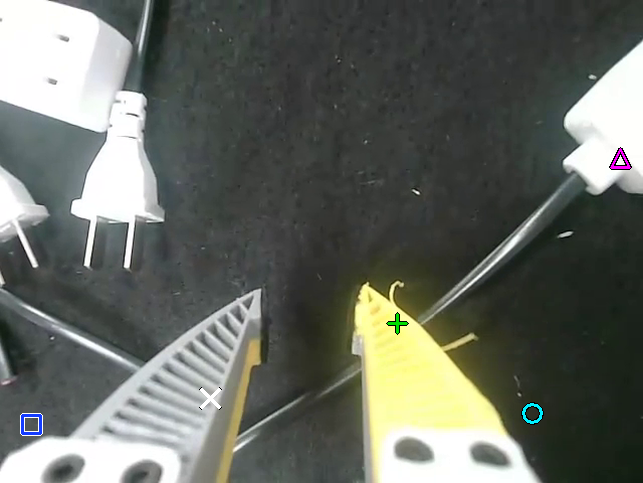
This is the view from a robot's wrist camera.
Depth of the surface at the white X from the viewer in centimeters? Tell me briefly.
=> 8.5cm from the camera.
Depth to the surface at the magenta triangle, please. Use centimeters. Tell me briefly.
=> About 10.7cm.
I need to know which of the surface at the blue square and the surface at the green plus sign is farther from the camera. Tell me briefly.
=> The surface at the blue square.
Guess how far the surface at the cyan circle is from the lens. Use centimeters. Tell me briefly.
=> Estimated at 12.1cm.
